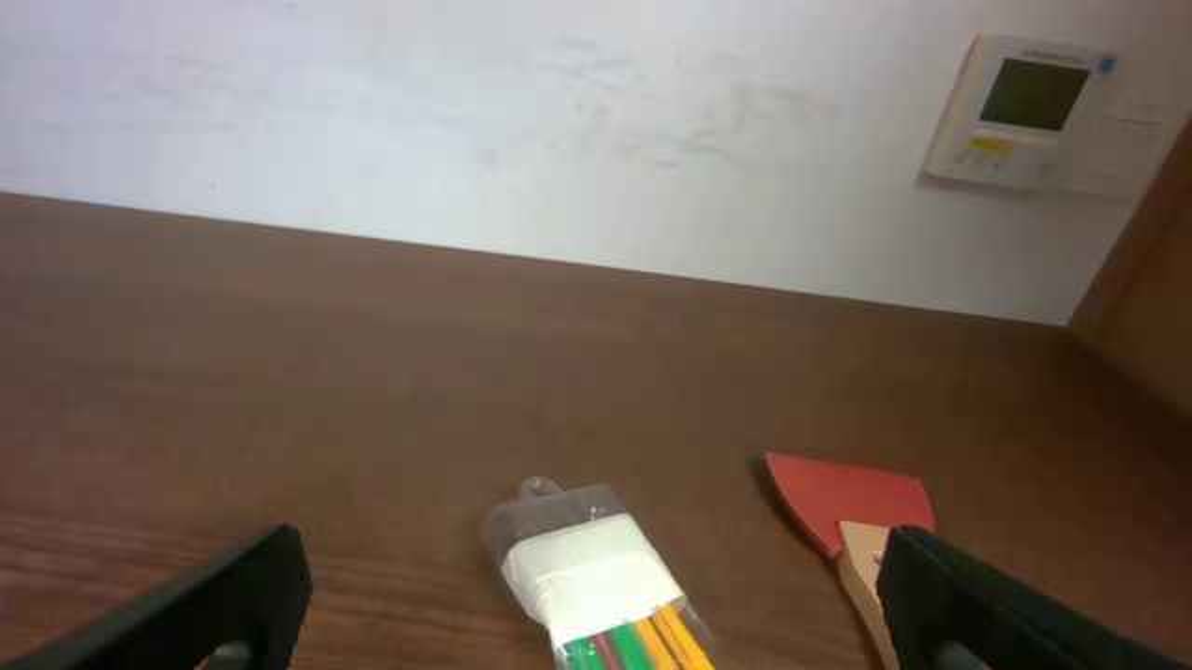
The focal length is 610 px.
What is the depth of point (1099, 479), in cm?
42.8
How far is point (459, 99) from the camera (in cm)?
55.3
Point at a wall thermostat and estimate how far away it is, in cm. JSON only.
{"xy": [1038, 107], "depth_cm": 54.8}
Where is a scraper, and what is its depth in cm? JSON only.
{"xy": [852, 507], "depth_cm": 34.6}
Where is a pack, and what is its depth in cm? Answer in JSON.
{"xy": [596, 581], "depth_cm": 25.6}
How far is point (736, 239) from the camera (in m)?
0.617
